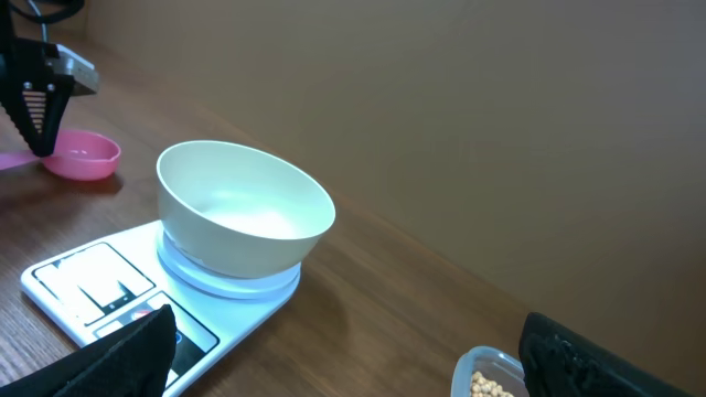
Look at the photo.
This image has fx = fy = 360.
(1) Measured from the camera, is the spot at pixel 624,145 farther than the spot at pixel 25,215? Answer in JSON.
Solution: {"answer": true}
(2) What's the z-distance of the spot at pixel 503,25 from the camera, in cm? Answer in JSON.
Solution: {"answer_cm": 51.0}
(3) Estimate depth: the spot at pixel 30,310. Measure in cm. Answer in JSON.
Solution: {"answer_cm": 25.4}
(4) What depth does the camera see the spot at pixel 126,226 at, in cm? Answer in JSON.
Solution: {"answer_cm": 36.5}
